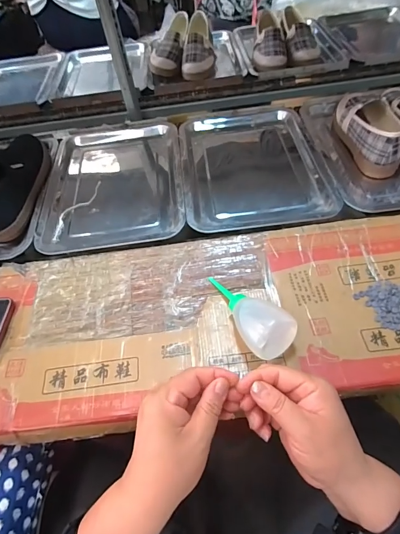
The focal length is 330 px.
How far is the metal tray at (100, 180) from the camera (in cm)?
66.1
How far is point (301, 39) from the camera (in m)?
0.889
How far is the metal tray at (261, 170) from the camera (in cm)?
65.9
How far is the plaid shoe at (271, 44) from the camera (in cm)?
91.4
